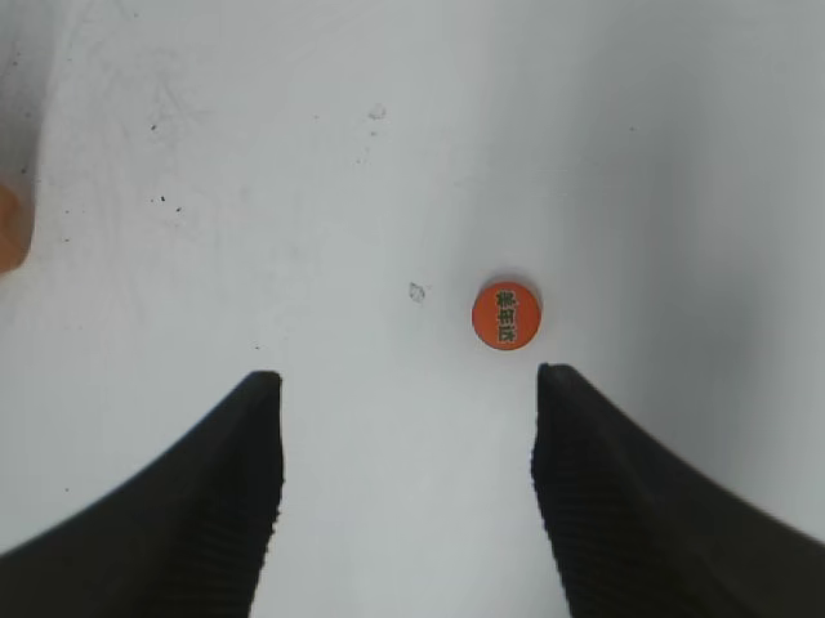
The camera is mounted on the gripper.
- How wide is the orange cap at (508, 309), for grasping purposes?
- Looks like 2.8cm.
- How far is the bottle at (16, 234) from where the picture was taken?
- 31.0cm from the camera.
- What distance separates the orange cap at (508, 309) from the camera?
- It's 25.9cm away.
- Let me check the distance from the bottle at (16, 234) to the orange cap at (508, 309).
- Around 24.0cm.
